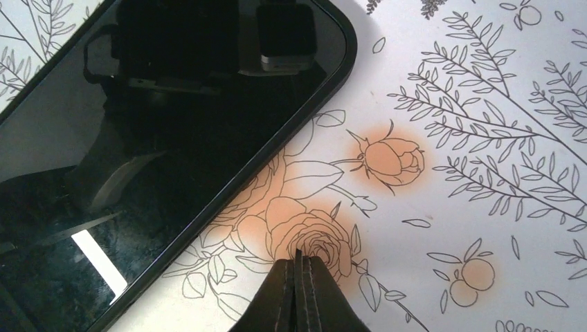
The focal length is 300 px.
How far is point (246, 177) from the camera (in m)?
0.093
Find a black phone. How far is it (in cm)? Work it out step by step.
Position in the image: (184, 83)
Endpoints: (53, 58), (215, 214)
Apparent size = sqrt((215 - 53)^2 + (214 - 58)^2) = 225 px
Actual size ≈ 7.6 cm
Depth = focal length * actual size / apparent size = 300 * 7.6 / 225 = 10.1 cm
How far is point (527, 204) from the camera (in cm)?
9.3
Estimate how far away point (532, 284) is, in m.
0.091
